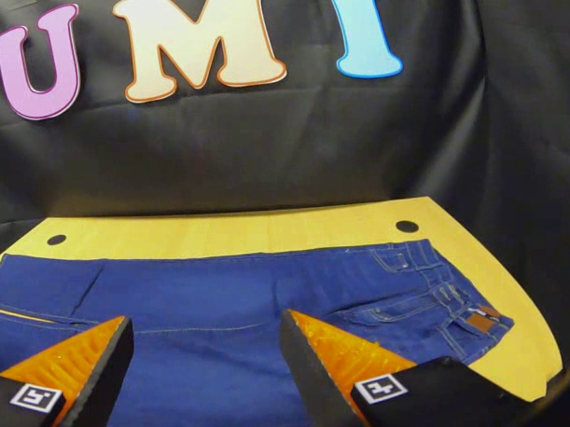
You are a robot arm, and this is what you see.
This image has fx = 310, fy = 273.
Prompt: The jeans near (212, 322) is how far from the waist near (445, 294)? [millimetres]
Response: 370 millimetres

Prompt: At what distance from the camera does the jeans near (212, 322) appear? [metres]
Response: 0.403 metres

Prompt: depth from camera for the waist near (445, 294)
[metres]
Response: 0.423 metres

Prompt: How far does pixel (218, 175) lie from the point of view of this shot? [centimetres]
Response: 66.0 centimetres

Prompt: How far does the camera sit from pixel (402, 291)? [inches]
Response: 17.7 inches

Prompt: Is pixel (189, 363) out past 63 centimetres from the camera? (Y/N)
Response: N

